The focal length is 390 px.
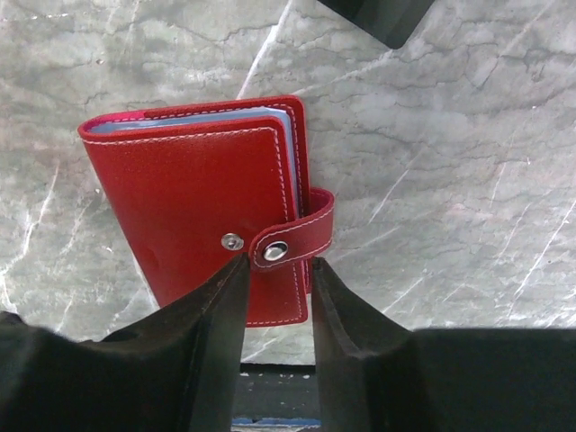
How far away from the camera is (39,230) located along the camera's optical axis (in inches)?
6.93

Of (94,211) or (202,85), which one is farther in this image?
(94,211)

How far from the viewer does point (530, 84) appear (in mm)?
144

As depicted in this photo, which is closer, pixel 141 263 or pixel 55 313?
pixel 141 263

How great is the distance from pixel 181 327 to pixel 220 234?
78 millimetres

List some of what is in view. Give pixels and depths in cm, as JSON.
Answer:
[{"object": "red card holder", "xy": [193, 207], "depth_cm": 14.8}, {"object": "stud", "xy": [232, 241], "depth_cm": 15.8}, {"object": "bench", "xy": [490, 181], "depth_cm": 17.1}]

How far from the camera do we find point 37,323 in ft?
0.704

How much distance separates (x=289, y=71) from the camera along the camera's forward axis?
0.452 feet

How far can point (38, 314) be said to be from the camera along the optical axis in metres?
0.210

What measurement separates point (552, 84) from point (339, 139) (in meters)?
0.082

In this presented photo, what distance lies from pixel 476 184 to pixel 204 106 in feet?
0.396

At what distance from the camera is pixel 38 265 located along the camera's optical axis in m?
0.188

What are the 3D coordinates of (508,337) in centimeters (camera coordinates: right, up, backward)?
(1.9, -1.0, -3.2)

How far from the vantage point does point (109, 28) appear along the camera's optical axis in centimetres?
12.7

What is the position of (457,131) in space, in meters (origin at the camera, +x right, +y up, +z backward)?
(0.068, 0.034, -0.155)

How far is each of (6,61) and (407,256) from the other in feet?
0.602

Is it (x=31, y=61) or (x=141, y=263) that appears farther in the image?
(x=141, y=263)

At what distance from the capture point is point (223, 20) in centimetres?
12.7
